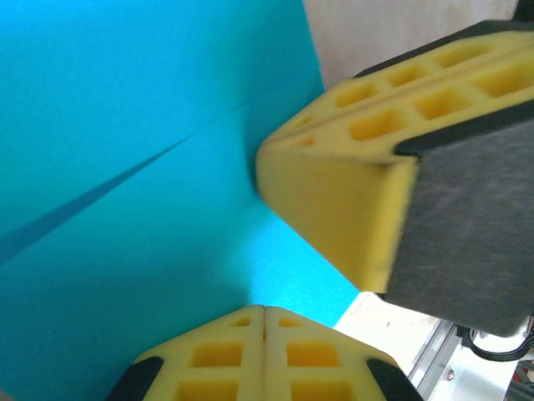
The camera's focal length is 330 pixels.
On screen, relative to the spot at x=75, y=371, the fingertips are higher.
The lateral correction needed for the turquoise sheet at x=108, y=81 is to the left.
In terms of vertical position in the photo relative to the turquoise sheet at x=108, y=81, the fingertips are further down.
